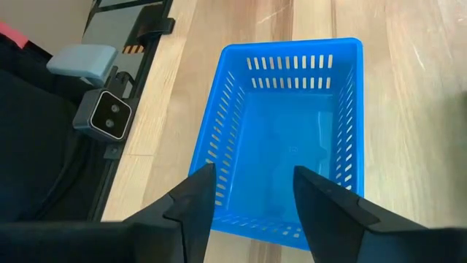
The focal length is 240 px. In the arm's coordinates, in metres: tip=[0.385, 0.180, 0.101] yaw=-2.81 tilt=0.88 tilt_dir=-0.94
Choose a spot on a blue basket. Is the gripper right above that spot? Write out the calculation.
Blue basket: at (282, 120)
Where the gripper would land: (287, 205)
Offset right in the image ~ 0.004 m
Offset up in the image ~ 0.078 m
Image right, in the arm's axes = (cos(yaw), sin(yaw)) = (cos(-2.81), sin(-2.81)) = (-0.946, -0.326)
Image up, in the arm's axes = (-sin(yaw), cos(yaw)) = (0.326, -0.946)
Move = offset right * image right + offset up * image up = 0.004 * (-0.946, -0.326) + 0.078 * (0.326, -0.946) = (0.022, -0.075) m
Goal = tip + move = (0.385, 0.180) + (0.022, -0.075) = (0.407, 0.105) m
Distance to move = sqrt(0.022**2 + (-0.075)**2) = 0.078 m
Lined up (within 0.02 m)? 0.078 >= 0.02, so no
